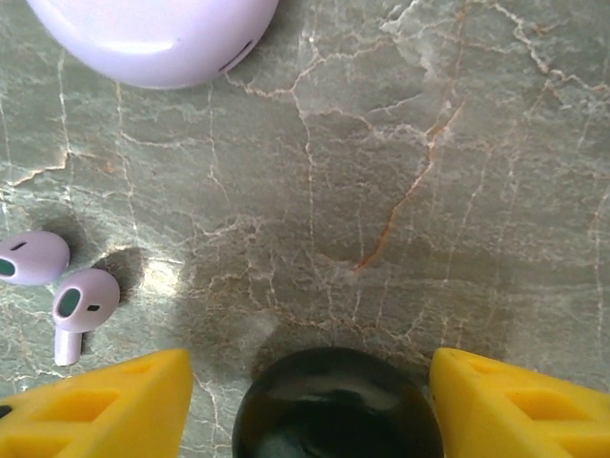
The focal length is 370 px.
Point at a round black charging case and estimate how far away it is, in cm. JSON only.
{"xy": [338, 405], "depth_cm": 7.9}
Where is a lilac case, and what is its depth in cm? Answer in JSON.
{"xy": [152, 33], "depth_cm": 6.3}
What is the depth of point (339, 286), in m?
0.09
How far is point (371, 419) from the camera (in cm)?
7.8
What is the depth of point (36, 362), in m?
0.11
